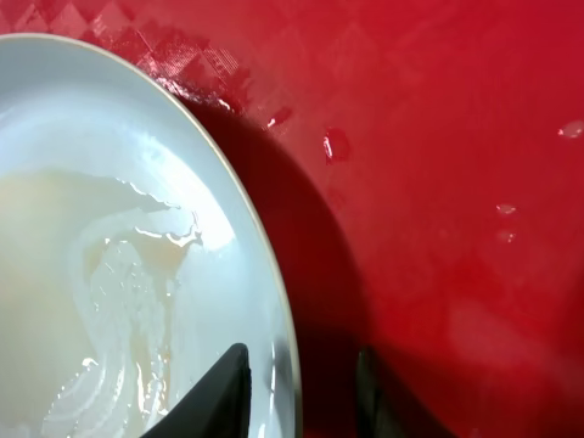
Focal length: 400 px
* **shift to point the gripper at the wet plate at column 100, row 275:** Left: 62 millimeters, up: 5 millimeters
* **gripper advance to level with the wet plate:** 30 millimeters
